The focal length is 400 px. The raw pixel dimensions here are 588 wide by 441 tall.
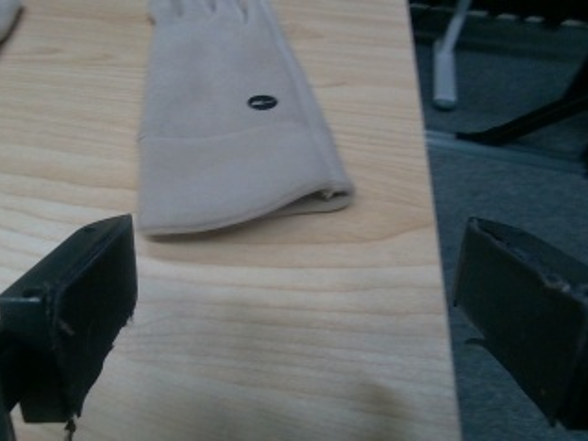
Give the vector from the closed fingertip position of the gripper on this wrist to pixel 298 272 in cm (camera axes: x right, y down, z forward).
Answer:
(0.4, 1.2, 2.9)

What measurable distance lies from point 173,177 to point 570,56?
7.233 ft

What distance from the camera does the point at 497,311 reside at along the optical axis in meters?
0.082

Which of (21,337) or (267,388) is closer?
(21,337)

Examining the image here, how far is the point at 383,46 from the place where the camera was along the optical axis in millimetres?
269

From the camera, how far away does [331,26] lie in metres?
0.285

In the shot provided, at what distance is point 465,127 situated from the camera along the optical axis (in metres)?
1.365

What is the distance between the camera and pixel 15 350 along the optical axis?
0.059 meters

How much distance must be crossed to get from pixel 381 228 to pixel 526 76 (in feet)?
5.999

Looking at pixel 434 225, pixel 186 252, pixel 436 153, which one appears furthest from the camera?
pixel 436 153

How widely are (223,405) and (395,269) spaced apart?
0.246 feet

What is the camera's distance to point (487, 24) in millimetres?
1984

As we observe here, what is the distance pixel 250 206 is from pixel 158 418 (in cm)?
7.7

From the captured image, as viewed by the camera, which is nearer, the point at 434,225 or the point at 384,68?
the point at 434,225

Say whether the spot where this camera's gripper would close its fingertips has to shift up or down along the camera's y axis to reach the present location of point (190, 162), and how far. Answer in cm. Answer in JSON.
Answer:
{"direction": "up", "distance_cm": 3.2}

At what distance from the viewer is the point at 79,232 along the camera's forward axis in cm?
8.2

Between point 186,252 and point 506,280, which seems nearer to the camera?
point 506,280

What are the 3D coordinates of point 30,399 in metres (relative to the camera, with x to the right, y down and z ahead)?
(-0.044, 0.030, 0.062)

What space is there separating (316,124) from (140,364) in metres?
0.132

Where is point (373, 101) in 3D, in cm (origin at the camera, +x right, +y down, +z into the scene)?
(4.3, -6.4, 22.1)

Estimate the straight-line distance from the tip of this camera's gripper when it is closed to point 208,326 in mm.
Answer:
39

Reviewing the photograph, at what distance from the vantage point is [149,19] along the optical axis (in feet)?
0.912

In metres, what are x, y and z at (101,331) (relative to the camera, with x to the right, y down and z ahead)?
(-0.038, 0.022, 0.075)

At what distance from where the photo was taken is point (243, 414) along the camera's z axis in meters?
0.109

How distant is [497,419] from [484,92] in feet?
3.833

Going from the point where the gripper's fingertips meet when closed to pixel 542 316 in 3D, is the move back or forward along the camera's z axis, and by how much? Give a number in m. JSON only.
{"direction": "back", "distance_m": 0.041}

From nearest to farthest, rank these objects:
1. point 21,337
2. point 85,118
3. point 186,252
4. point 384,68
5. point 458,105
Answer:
point 21,337
point 186,252
point 85,118
point 384,68
point 458,105
